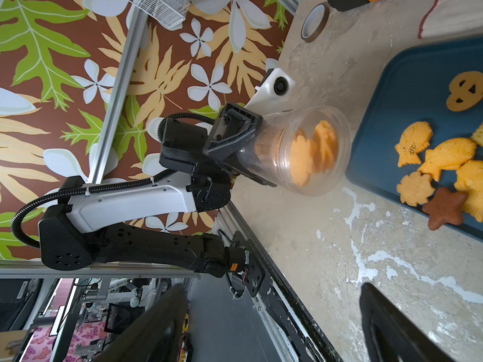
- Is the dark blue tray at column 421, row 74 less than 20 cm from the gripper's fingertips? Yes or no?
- no
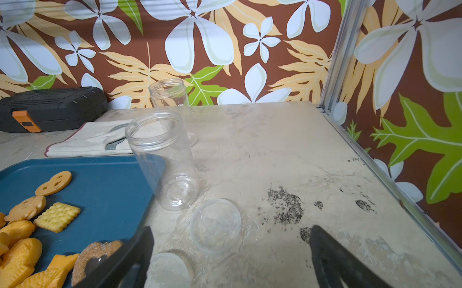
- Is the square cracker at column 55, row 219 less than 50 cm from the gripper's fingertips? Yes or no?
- yes
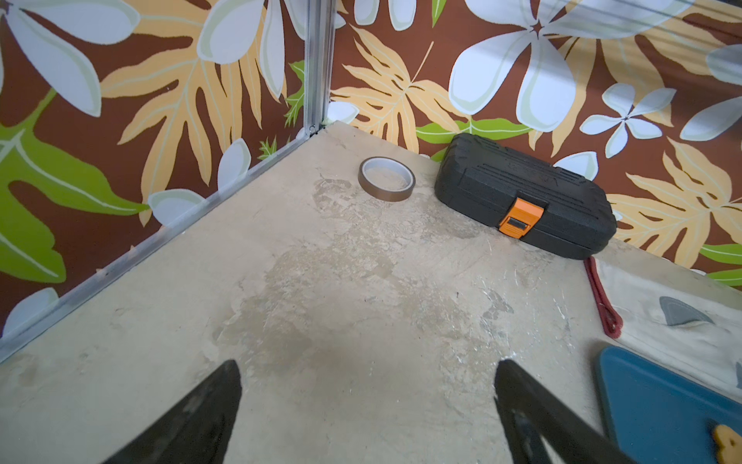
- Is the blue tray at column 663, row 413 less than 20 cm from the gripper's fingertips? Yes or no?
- no
